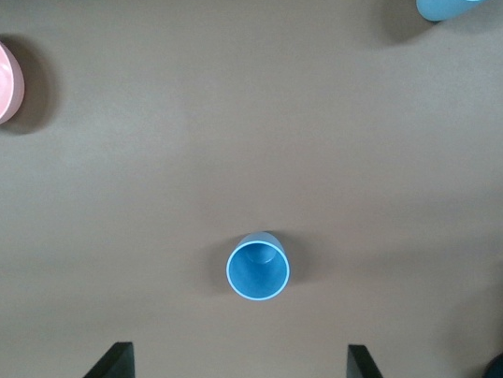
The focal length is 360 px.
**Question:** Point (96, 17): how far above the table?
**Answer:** Its height is 0.0 in.

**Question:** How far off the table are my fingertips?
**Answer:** I'd estimate 15.1 in.

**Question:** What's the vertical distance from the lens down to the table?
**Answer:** The camera is at 20.9 in.

